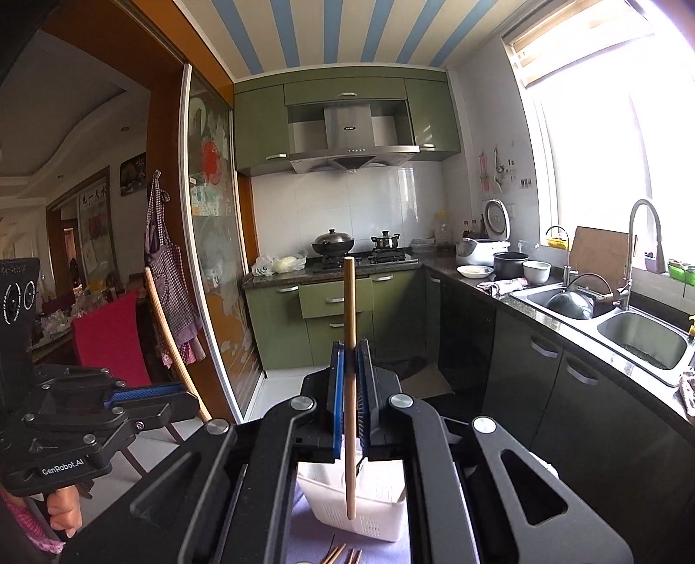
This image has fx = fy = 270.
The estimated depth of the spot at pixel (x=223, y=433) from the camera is 0.062 m.
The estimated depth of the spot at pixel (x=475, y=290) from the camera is 1.106 m.
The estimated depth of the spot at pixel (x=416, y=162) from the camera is 2.164 m.
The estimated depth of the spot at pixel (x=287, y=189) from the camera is 2.144 m.
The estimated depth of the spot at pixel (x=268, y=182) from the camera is 2.119 m.
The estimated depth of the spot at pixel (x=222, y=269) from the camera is 1.512 m.
